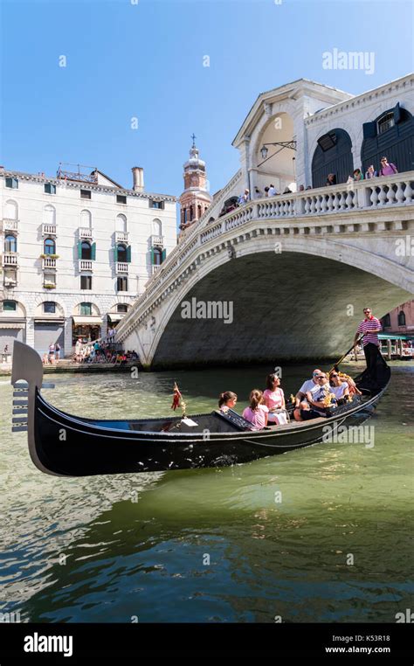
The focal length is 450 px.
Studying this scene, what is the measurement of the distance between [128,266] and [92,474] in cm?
2094

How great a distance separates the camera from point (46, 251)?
2216 cm

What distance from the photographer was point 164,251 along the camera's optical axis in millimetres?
24938

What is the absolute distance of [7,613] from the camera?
2.25 meters

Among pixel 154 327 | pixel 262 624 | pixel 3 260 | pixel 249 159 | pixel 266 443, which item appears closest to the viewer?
pixel 262 624

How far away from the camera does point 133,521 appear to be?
3309mm

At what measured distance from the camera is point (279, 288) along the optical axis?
48.9ft

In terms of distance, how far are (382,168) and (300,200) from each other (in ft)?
5.33

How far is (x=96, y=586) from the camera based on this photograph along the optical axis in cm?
246

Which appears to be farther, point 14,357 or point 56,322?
point 56,322

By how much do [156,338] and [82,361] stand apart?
13.1ft

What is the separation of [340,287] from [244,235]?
603cm

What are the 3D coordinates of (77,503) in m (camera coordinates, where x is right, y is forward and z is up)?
(-1.05, 3.69, -1.39)

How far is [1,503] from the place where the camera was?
367 cm

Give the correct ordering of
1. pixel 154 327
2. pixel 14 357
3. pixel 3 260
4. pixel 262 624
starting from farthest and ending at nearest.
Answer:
pixel 3 260, pixel 154 327, pixel 14 357, pixel 262 624

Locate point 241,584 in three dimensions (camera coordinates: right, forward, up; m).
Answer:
(0.19, 2.45, -1.35)

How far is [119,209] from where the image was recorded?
78.2ft

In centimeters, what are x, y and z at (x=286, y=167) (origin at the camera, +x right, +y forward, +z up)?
(241, 1372, 500)

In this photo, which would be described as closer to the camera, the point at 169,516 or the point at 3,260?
the point at 169,516

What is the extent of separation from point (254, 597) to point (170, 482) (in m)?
1.91

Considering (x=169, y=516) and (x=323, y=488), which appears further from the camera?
(x=323, y=488)

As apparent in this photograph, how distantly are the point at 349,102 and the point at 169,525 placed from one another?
10085 millimetres

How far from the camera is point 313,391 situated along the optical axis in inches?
229
